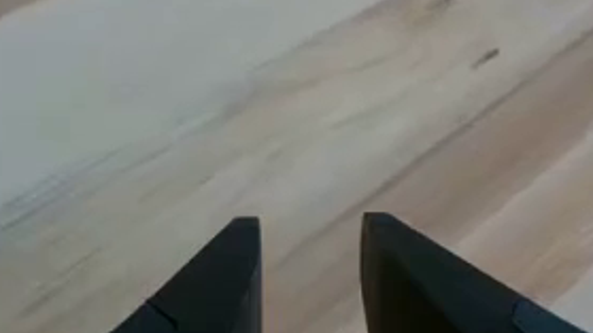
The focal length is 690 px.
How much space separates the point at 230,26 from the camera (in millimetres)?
209

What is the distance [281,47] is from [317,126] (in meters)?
0.03

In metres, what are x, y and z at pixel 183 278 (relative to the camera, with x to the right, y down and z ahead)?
(-0.013, 0.013, 0.081)

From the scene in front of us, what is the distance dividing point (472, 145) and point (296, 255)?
8.5 centimetres

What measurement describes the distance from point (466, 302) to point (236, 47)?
14.7 centimetres

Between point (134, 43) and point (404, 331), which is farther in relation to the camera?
point (134, 43)

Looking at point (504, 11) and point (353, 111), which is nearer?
point (353, 111)

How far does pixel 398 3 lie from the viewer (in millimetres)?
245

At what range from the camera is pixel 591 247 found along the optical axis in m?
0.29

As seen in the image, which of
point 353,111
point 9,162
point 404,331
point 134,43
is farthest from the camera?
point 353,111

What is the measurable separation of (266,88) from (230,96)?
13 mm

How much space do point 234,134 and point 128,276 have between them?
0.05m

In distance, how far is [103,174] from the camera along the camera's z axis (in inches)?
7.26

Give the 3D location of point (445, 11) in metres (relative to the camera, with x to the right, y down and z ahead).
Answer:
(0.055, -0.058, 0.257)

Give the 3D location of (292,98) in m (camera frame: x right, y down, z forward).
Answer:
(-0.002, -0.022, 0.218)

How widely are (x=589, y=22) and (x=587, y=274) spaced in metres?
0.11

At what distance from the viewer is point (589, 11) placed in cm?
30.1

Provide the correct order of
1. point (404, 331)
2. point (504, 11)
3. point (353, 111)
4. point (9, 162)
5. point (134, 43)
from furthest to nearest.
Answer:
1. point (504, 11)
2. point (353, 111)
3. point (134, 43)
4. point (9, 162)
5. point (404, 331)

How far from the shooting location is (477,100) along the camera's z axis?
261 millimetres

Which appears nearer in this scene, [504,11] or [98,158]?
[98,158]

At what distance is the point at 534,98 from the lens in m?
0.28

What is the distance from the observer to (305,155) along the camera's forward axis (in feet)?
0.72

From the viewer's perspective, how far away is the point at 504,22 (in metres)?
0.27
